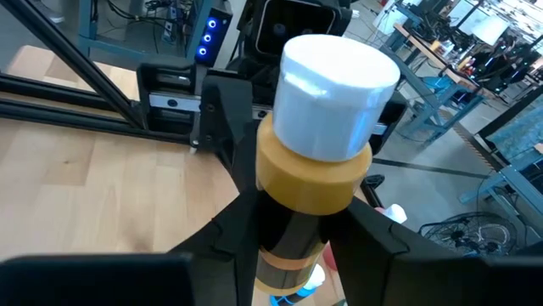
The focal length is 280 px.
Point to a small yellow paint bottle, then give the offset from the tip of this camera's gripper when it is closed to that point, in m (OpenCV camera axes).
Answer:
(318, 183), offset (0.002, -0.010, -0.039)

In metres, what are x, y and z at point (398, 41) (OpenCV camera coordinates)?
(1.667, -1.424, 3.563)

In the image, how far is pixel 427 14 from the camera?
3521 mm

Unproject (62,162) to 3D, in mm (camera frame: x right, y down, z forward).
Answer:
(-295, 17, 388)

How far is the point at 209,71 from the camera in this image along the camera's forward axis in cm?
17.4

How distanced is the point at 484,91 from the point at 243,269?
3843 mm

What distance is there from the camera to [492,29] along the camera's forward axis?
2650mm

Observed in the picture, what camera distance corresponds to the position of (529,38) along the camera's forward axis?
2968 mm

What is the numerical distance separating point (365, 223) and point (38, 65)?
24.60 inches

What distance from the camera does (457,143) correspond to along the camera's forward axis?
3.942 m

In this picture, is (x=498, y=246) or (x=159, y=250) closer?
(x=159, y=250)

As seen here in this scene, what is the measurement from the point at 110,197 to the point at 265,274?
1.187 feet

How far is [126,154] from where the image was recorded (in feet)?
1.461

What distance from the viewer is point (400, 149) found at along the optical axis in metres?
2.975

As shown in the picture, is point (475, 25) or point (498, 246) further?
point (475, 25)

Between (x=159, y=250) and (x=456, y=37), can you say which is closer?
(x=159, y=250)

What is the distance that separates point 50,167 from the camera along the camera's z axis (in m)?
0.376

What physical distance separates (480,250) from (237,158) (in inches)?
80.09
